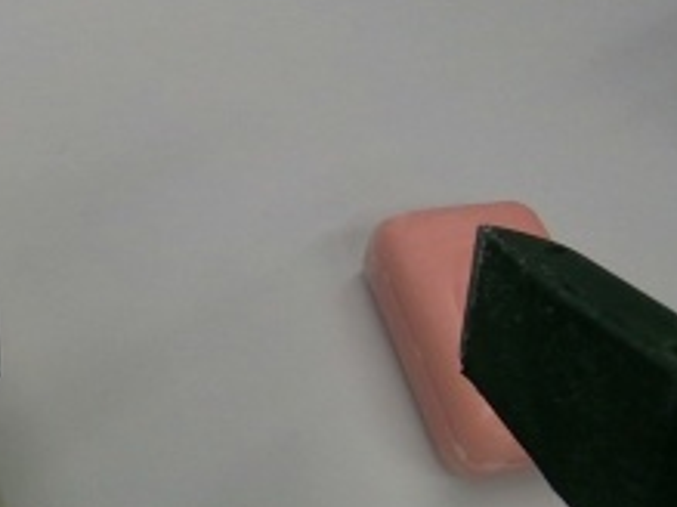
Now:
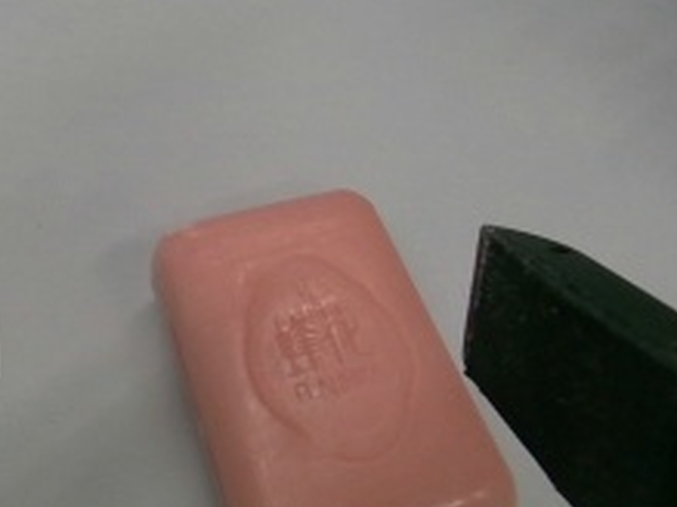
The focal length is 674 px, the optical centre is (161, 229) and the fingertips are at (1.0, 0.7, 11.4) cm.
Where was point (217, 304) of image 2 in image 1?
[433, 264]
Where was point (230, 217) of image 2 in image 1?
[434, 210]
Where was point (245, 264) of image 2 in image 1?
[448, 241]
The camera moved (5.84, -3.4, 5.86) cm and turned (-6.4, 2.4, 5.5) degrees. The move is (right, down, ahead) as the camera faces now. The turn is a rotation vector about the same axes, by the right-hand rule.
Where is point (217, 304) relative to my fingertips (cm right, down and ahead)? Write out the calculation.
In image 1: (433, 264)
Lens distortion: small
Without the rotation = (433, 264) rotated by (6.4, -2.4, -5.5) degrees = (400, 164)
Parallax in x = 400 - 217 = 183 px
Pixels from centre = 400 - 161 = 239 px
Depth = (focal length * move right - pixels from centre * move ahead) / parallax = (674 * 5.84 - 239 * 5.86) / 183 = (3936.16 - 1400.54) / 183 = 2535.62 / 183 = 13.9 cm
Right of the camera = (x - centre x) * depth / focal length = (217 - 161) * 13.9 / 674 = 1.2 cm
Down from the camera = (y - centre y) * depth / focal length = (304 - 229) * 13.9 / 674 = 1.5 cm
From the fingertips = (right, down, depth) - fingertips = (1.2, 1.5, 13.9) - (1.0, 0.7, 11.4) = (0.2, 0.8, 2.5) cm
Is that point where the fingertips would close? no
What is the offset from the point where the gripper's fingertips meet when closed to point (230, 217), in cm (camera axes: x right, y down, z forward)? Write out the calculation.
In image 1: (434, 210)
Lens distortion: small
Without the rotation = (434, 210) rotated by (6.4, -2.4, -5.5) degrees = (398, 110)
Parallax in x = 398 - 230 = 168 px
Pixels from centre = 398 - 161 = 237 px
Depth = (focal length * move right - pixels from centre * move ahead) / parallax = (674 * 5.84 - 237 * 5.86) / 168 = (3936.16 - 1388.82) / 168 = 2547.34 / 168 = 15.2 cm
Right of the camera = (x - centre x) * depth / focal length = (230 - 161) * 15.2 / 674 = 1.6 cm
Down from the camera = (y - centre y) * depth / focal length = (217 - 229) * 15.2 / 674 = -0.3 cm
From the fingertips = (right, down, depth) - fingertips = (1.6, -0.3, 15.2) - (1.0, 0.7, 11.4) = (0.6, -1.0, 3.8) cm
Is that point where the fingertips would close? no
